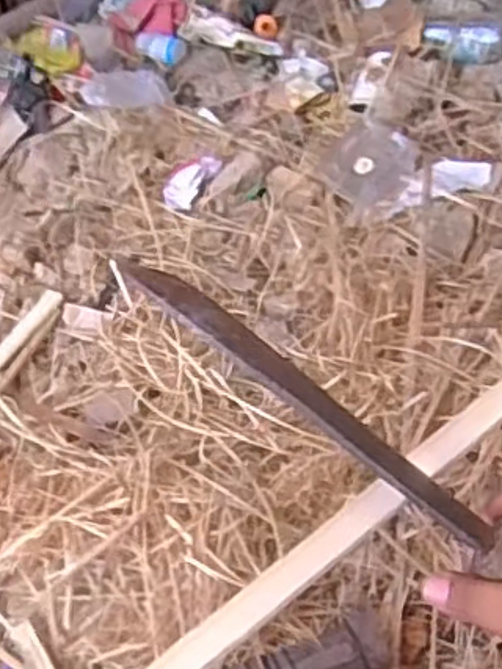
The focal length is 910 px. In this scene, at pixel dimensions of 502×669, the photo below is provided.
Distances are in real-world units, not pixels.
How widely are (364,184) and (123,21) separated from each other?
0.52 m

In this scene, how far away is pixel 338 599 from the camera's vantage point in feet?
2.74

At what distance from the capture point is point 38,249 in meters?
1.12

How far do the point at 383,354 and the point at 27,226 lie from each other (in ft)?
1.58

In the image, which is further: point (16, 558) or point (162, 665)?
point (16, 558)

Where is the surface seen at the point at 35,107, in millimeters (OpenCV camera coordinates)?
(-308, -324, 1315)

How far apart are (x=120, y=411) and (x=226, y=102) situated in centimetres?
54.3

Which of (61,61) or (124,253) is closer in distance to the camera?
(124,253)

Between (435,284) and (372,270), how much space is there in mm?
78

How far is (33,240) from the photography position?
3.695 ft

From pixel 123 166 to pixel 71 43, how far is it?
0.28 m

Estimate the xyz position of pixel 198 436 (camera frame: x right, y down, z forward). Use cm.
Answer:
(-5.3, 10.4, 92.1)

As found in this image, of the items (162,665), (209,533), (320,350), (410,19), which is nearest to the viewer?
(162,665)

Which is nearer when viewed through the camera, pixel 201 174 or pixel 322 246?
pixel 322 246

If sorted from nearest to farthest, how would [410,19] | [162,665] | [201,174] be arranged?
[162,665]
[201,174]
[410,19]

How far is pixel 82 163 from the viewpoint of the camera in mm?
1242

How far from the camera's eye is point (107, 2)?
1.44 meters

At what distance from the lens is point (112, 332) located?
3.427ft

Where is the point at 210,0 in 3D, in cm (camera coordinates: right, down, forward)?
(-6.2, -51.5, 143.1)

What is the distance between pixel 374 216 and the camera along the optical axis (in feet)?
3.66

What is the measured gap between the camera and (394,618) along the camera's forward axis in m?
0.82

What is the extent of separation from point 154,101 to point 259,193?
252mm

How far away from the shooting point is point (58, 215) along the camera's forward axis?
113.9 cm
